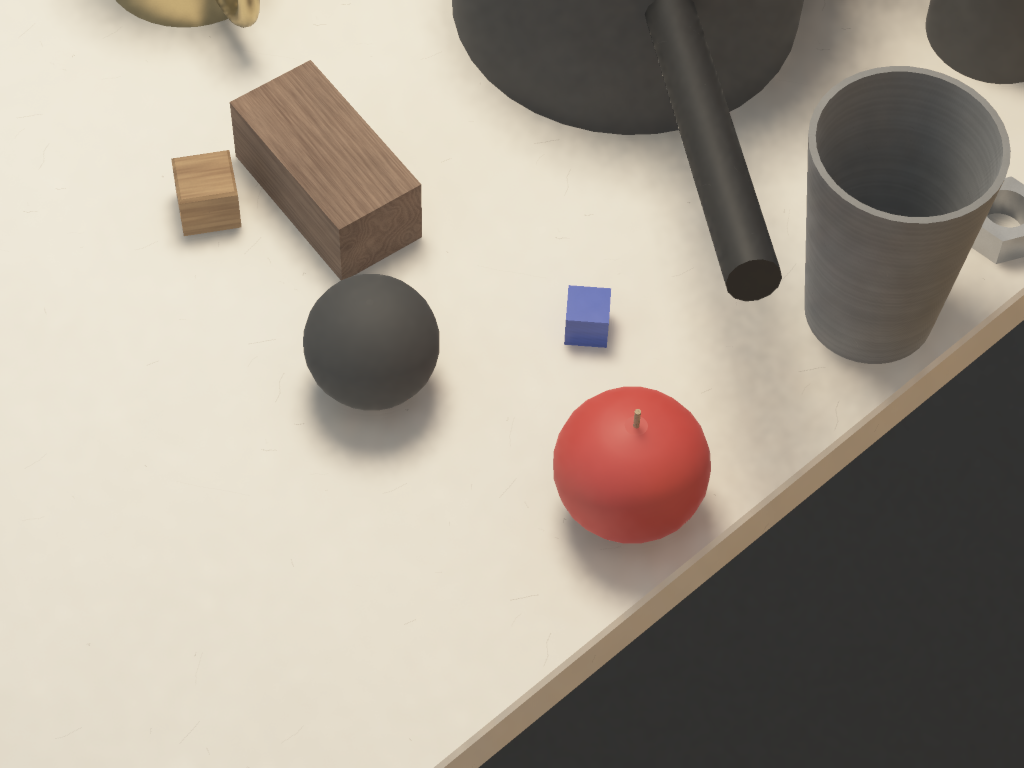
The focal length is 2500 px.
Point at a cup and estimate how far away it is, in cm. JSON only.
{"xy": [902, 170], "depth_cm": 105.5}
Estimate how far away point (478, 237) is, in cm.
110.6
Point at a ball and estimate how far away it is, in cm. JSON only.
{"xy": [371, 342], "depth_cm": 101.1}
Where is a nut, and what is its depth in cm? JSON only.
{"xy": [999, 236], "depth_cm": 109.1}
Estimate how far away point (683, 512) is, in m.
0.99
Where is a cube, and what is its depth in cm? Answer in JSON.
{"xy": [206, 192], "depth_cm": 108.4}
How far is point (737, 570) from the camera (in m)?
1.93
